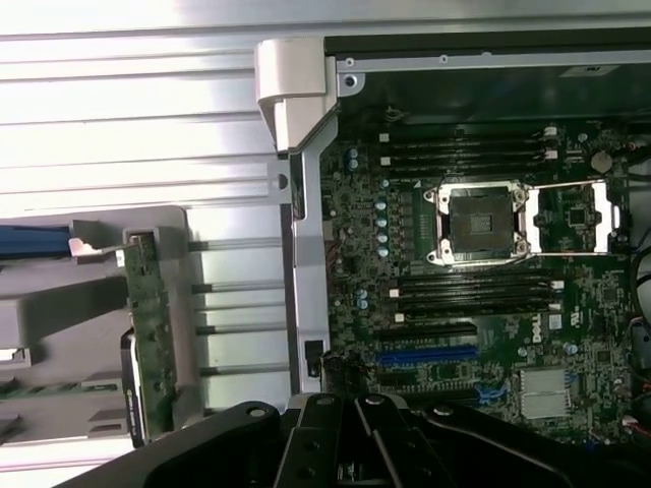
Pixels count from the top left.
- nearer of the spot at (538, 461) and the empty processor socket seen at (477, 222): spot at (538, 461)
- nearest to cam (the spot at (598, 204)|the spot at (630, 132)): spot at (598, 204)
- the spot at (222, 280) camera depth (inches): 15
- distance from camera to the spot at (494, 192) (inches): 14
